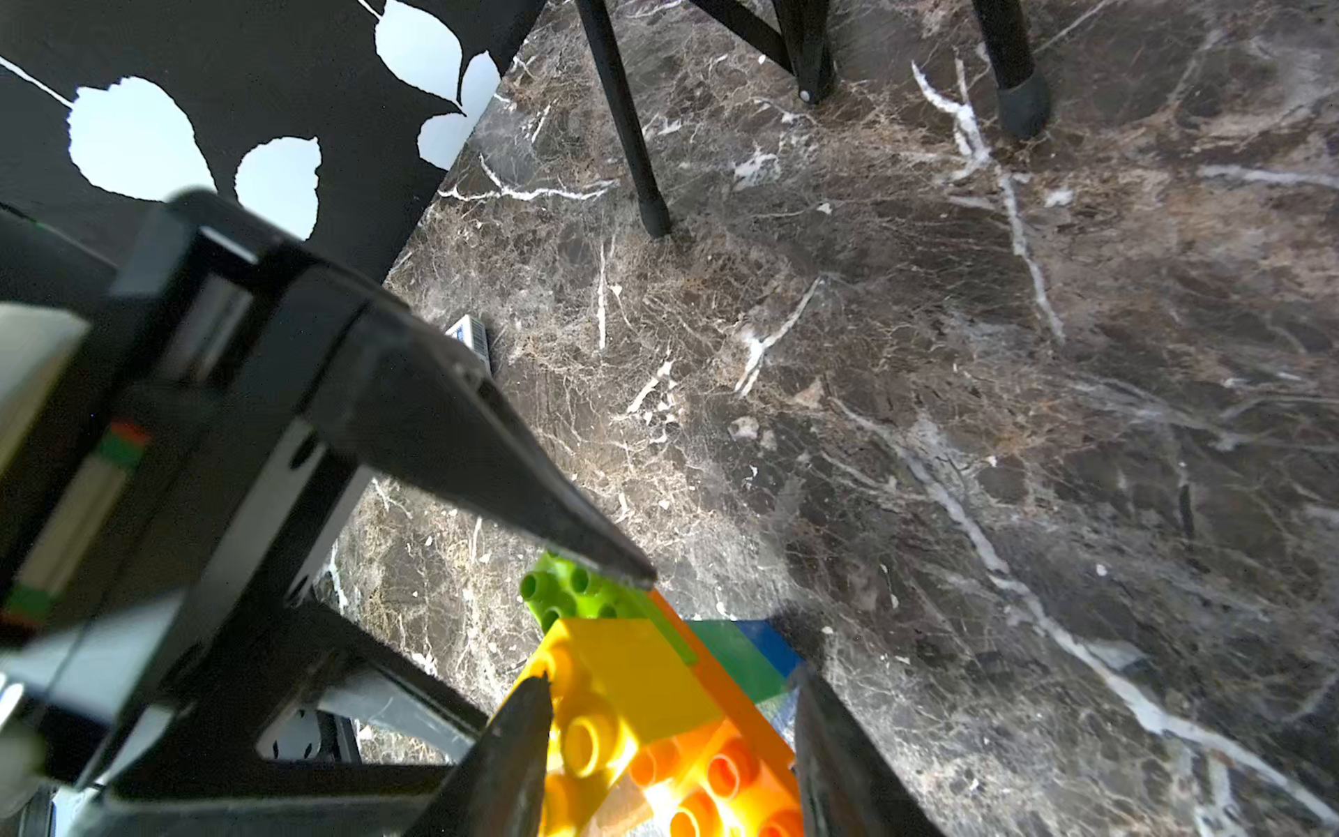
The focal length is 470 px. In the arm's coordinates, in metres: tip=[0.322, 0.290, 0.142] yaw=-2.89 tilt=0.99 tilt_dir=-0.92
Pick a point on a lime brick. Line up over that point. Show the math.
Lime brick: at (572, 590)
Where the gripper would land: (720, 690)
Offset right in the image ≈ -0.050 m
Offset up in the image ≈ 0.024 m
Image right, in the arm's axes = (cos(yaw), sin(yaw)) = (cos(-2.89), sin(-2.89)) = (-0.969, -0.249)
Image up, in the arm's axes = (-sin(yaw), cos(yaw)) = (0.249, -0.969)
Move = offset right · image right + offset up · image up = -0.050 · (-0.969, -0.249) + 0.024 · (0.249, -0.969) = (0.054, -0.011) m
New position = tip + move = (0.322, 0.290) + (0.054, -0.011) = (0.376, 0.279) m
Distance to move = √(0.054² + (-0.011)²) = 0.055 m
Lined up before moving (within 0.02 m)? 0.055 ≥ 0.02, so no
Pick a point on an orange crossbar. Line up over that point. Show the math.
Orange crossbar: at (724, 783)
Where the gripper would land: (720, 690)
Offset right in the image ≈ -0.001 m
Offset up in the image ≈ -0.018 m
Image right, in the arm's axes = (cos(yaw), sin(yaw)) = (cos(-2.89), sin(-2.89)) = (-0.969, -0.249)
Image up, in the arm's axes = (-sin(yaw), cos(yaw)) = (0.249, -0.969)
Move = offset right · image right + offset up · image up = -0.001 · (-0.969, -0.249) + (-0.018) · (0.249, -0.969) = (-0.004, 0.018) m
New position = tip + move = (0.322, 0.290) + (-0.004, 0.018) = (0.318, 0.308) m
Distance to move = √((-0.004)² + 0.018²) = 0.018 m
Lined up before moving (within 0.02 m)? 0.018 < 0.02, so yes
